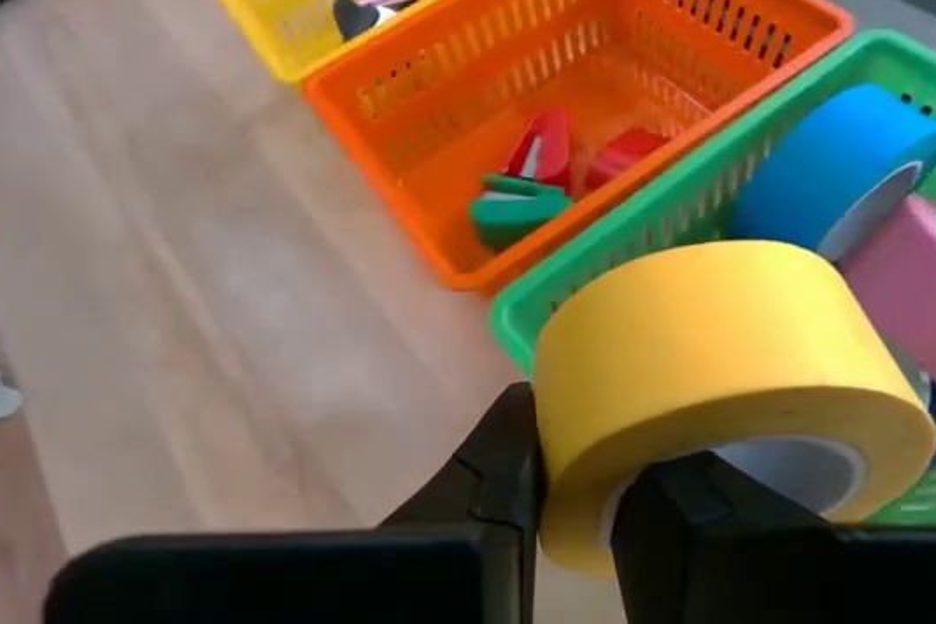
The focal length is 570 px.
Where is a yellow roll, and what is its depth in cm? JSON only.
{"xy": [712, 351], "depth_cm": 6.5}
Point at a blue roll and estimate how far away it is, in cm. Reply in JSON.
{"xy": [865, 148], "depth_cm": 14.8}
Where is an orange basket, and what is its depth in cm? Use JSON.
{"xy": [658, 62], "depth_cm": 24.9}
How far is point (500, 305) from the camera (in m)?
0.149
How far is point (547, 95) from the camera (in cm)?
25.4
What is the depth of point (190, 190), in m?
0.266
